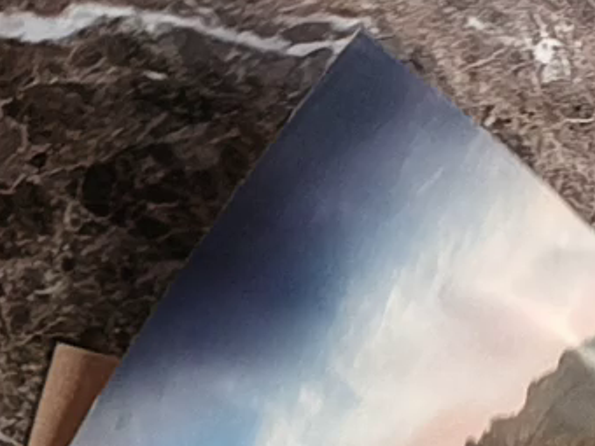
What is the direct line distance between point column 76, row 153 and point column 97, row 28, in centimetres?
3.3 centimetres
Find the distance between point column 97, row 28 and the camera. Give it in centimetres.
14.4 centimetres
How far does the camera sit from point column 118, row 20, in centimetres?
14.7 centimetres
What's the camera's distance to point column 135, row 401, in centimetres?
14.6 centimetres
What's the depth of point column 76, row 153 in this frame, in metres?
0.142 metres
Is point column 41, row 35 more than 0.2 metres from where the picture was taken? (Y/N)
N
